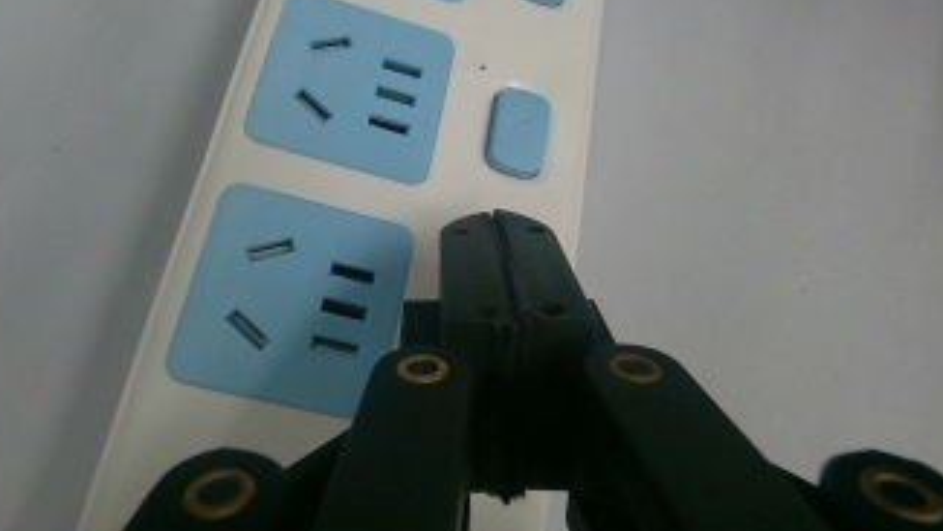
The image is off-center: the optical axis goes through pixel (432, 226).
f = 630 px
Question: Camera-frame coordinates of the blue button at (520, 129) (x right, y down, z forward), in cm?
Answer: (1.7, -1.9, 12.5)

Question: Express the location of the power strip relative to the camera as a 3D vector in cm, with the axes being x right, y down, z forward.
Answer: (-0.5, -2.0, 12.1)

